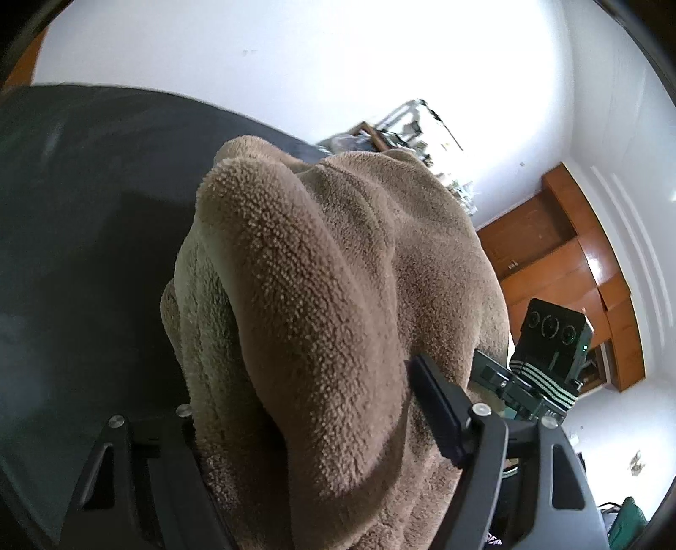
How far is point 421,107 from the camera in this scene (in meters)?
1.475

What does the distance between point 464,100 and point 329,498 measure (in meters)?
2.287

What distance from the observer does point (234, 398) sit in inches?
3.26

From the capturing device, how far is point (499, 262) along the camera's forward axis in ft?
11.071

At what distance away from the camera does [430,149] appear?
6.307ft

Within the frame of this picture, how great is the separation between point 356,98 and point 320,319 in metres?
1.746

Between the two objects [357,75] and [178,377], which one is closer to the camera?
[178,377]

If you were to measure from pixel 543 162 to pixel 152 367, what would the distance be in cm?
409.8

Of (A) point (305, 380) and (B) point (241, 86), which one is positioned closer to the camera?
(A) point (305, 380)

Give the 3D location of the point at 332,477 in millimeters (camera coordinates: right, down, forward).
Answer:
(-1, 64, 71)

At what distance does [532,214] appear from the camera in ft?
10.052

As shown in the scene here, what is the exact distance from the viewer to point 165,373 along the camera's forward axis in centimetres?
20.5

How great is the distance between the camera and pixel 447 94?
138.4 cm

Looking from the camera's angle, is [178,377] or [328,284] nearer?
[328,284]

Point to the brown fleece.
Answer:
(338, 262)

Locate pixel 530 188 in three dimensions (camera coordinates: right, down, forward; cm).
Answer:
(293.5, -151.6, 290.7)

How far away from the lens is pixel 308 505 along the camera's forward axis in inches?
2.73
